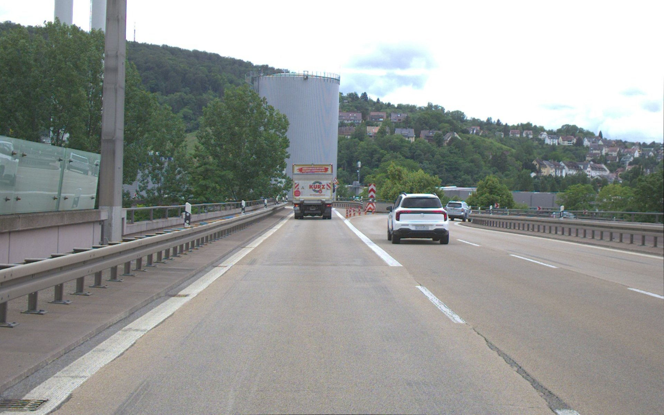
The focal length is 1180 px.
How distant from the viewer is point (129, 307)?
14.8 metres

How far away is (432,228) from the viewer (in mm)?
37692

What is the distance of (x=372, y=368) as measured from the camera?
10.5 meters

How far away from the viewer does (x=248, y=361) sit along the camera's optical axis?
35.2 feet

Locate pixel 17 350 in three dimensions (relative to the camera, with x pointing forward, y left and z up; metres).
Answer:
(10.60, 2.79, -1.31)

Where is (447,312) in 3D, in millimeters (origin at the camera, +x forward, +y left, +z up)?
(15527, -1543, -1424)

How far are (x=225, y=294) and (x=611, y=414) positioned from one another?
34.7 ft

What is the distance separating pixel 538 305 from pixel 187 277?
6.55m

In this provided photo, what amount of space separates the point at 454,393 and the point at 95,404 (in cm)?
274

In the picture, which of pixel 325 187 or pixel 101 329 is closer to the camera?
pixel 101 329

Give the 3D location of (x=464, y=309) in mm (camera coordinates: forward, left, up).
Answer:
(16003, -1826, -1422)

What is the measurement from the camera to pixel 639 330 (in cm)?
1365

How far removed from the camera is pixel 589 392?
912 cm

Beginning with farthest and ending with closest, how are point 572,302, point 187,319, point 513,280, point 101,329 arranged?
point 513,280
point 572,302
point 187,319
point 101,329

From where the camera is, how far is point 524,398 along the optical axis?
8.85 meters

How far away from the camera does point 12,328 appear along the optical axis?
11861 mm

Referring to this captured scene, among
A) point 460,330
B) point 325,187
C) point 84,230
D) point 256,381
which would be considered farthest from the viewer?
point 325,187

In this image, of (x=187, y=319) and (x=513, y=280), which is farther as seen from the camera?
(x=513, y=280)

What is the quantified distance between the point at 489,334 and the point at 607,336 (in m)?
1.29

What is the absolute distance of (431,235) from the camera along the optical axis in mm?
37847

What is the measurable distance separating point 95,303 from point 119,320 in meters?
1.80

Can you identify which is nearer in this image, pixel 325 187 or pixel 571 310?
pixel 571 310

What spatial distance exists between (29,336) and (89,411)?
3641 mm
